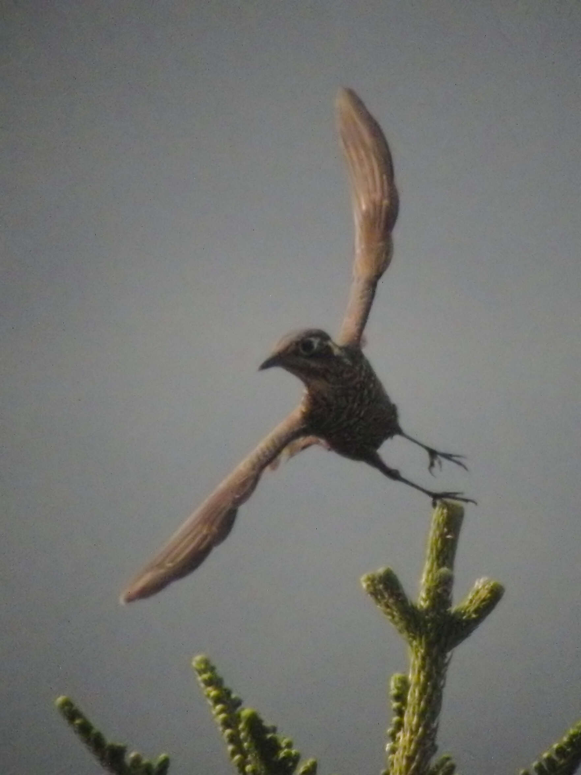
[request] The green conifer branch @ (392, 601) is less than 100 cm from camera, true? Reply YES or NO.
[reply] YES
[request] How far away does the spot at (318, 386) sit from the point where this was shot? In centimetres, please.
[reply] 67.0
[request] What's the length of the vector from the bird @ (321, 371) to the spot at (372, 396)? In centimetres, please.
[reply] 4.1
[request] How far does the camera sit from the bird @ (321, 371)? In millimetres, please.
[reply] 666
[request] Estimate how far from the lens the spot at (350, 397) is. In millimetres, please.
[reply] 679
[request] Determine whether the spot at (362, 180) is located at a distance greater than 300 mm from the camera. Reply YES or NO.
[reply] YES
